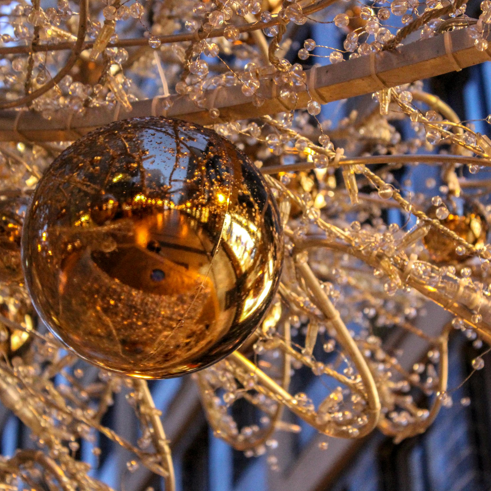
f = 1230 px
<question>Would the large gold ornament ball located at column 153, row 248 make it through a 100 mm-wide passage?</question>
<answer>no</answer>
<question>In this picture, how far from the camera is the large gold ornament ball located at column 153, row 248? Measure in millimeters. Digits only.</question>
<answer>872</answer>
